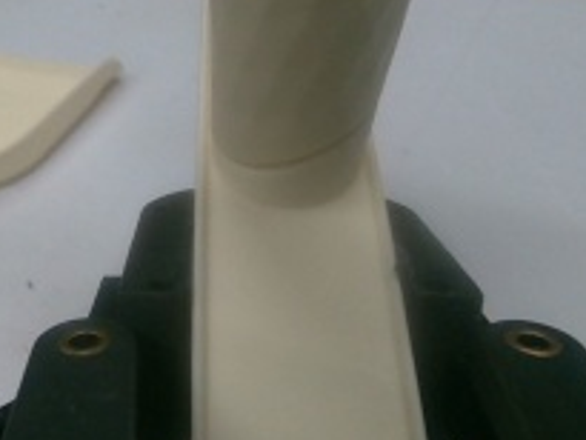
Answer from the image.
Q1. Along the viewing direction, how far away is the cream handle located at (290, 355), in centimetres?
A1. It's roughly 7.7 cm from the lens.

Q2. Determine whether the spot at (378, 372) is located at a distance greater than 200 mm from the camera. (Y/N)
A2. N

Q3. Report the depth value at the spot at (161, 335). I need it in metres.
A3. The spot at (161, 335) sits about 0.078 m away.

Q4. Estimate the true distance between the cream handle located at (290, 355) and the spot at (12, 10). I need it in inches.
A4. Around 16.3 in.

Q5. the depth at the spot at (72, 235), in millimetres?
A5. Depth: 254 mm.

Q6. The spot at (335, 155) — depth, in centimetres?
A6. The spot at (335, 155) sits about 9.2 cm away.

